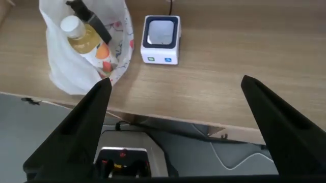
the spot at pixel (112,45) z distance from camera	45 centimeters
